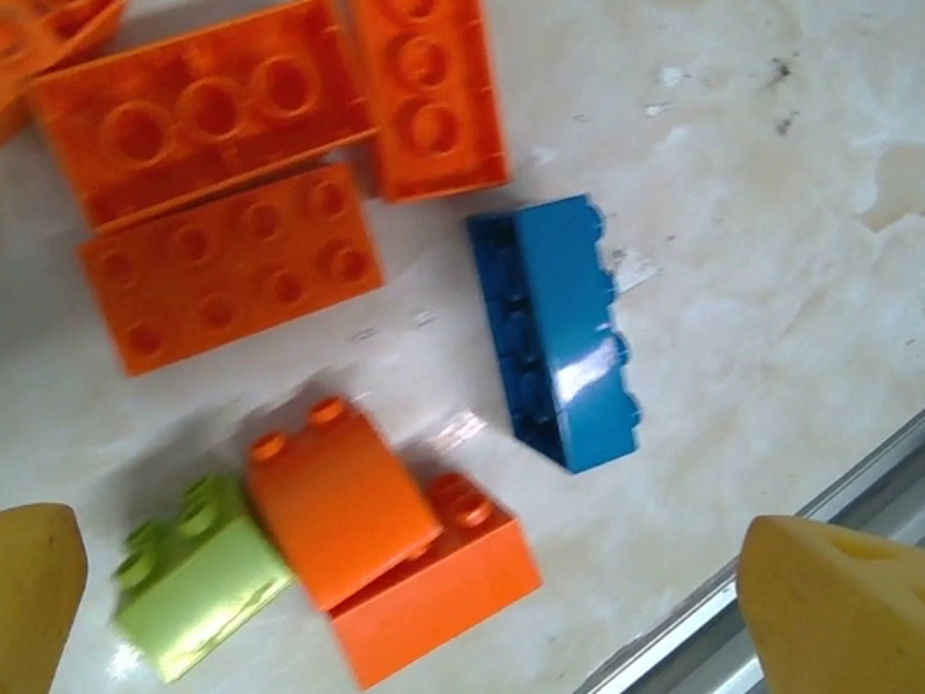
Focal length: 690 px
The estimate for the length of the blue lego at (556, 326) is six centimetres.
Between the lime green lego at (200, 575) and the metal rail at (903, 472), the more distant from the lens is the metal rail.
In this image, the depth of the blue lego at (556, 326) is roughly sixteen centimetres.
Measured point to point, the lime green lego at (200, 575) and the metal rail at (903, 472) are twenty-four centimetres apart.
